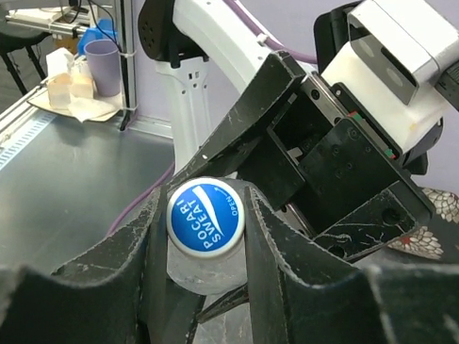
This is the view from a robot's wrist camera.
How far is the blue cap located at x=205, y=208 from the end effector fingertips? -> 16 millimetres
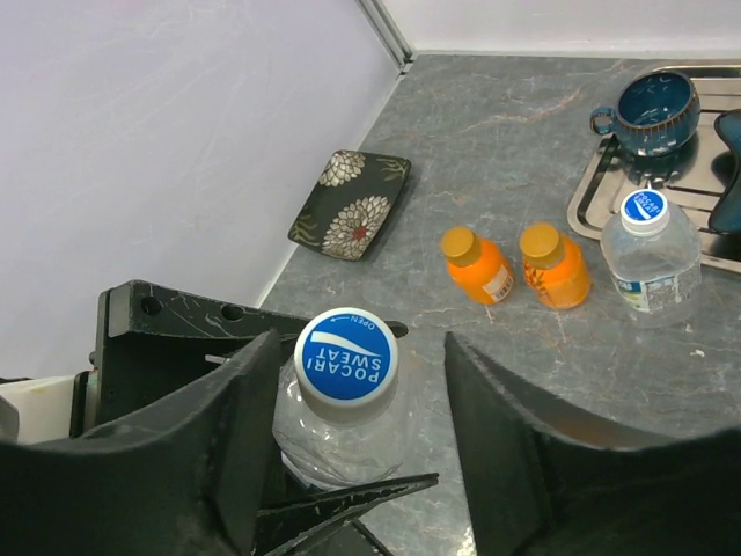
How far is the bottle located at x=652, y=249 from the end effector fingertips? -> 291 millimetres
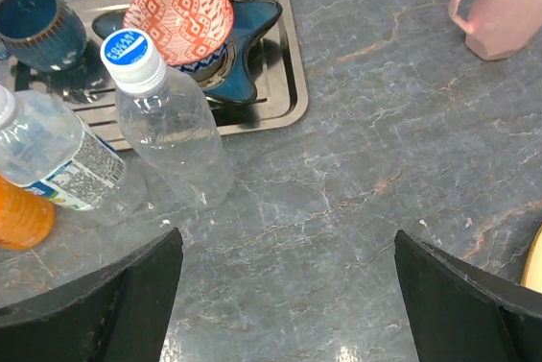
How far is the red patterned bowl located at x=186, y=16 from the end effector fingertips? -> 392 millimetres
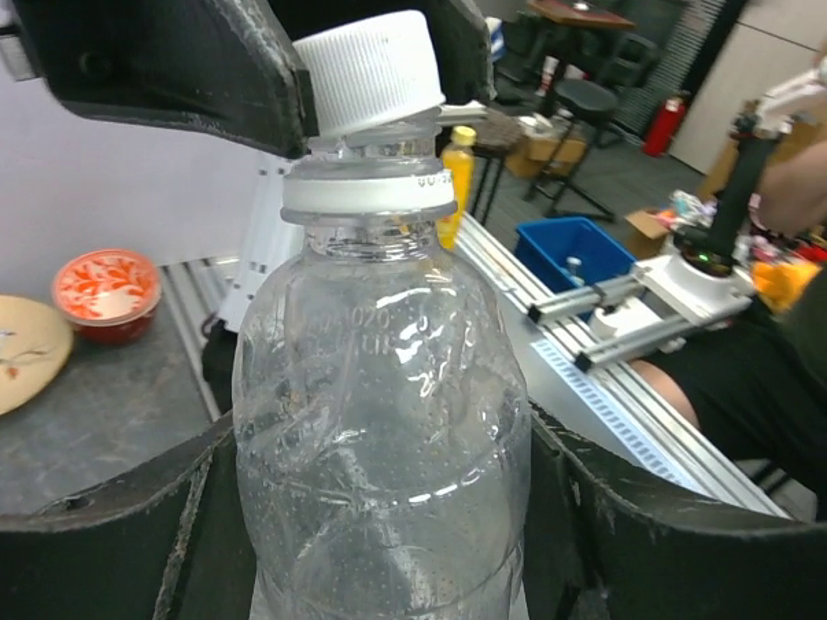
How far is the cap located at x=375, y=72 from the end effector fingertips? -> 90 millimetres
